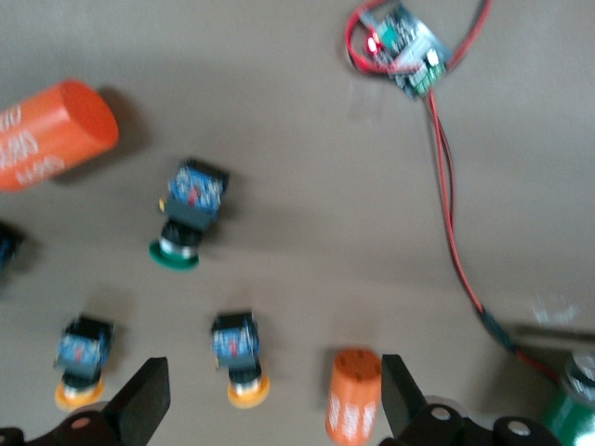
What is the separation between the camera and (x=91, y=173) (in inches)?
10.76

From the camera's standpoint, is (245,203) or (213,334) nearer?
(245,203)

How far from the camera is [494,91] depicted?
242 mm

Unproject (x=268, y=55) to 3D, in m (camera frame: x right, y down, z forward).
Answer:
(-0.021, -0.114, 0.237)

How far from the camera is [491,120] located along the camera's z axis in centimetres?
25.0

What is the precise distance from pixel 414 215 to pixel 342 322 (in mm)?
117

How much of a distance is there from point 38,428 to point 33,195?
27.6 cm

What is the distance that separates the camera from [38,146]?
224 mm

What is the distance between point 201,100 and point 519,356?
0.348 meters

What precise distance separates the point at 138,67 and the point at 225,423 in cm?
34.6

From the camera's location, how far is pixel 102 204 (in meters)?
0.283

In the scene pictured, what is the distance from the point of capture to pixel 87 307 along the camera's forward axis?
32.3 cm

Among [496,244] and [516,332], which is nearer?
[496,244]

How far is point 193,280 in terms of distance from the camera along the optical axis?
310mm

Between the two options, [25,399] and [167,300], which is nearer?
[167,300]

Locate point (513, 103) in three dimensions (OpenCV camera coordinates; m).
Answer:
(0.146, -0.085, 0.245)

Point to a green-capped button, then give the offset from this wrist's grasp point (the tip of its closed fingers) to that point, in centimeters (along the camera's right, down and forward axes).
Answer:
(186, 212), offset (-7.0, -7.3, 9.0)

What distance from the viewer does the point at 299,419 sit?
0.376m
